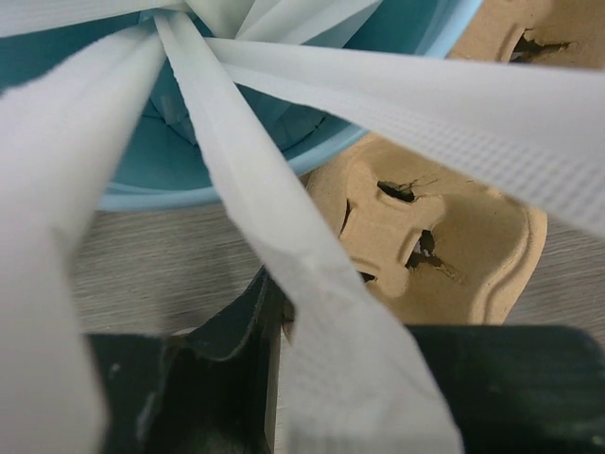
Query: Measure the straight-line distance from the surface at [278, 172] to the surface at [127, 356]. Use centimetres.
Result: About 4.3 centimetres, straight-line.
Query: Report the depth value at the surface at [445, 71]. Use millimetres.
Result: Depth: 63 millimetres.
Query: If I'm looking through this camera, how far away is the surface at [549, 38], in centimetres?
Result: I'd say 16.5 centimetres.
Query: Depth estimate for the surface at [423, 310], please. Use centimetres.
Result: I'd estimate 18.3 centimetres.
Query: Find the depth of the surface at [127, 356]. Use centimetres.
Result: Roughly 3.3 centimetres.
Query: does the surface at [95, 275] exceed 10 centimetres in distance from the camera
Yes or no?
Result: yes
